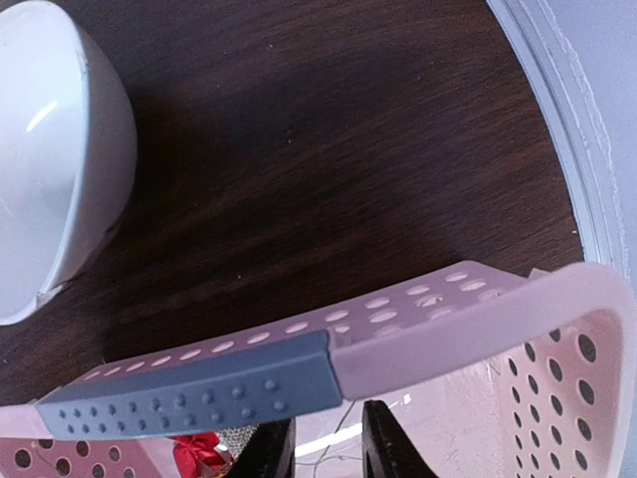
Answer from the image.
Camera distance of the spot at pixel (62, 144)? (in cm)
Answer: 11.7 cm, roughly.
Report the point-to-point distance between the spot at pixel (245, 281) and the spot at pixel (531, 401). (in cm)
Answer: That's roughly 12.6 cm.
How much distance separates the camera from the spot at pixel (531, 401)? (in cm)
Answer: I'd estimate 10.1 cm.
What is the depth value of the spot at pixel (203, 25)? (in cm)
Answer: It's about 12.9 cm away.
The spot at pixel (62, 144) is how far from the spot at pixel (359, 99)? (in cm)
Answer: Somewhere around 13.5 cm.
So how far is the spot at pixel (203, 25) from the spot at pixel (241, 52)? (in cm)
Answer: Somewhere around 2.6 cm.
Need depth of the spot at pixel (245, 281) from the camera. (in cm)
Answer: The depth is 13.9 cm.
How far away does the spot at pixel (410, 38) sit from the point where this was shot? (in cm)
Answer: 12.8 cm from the camera.
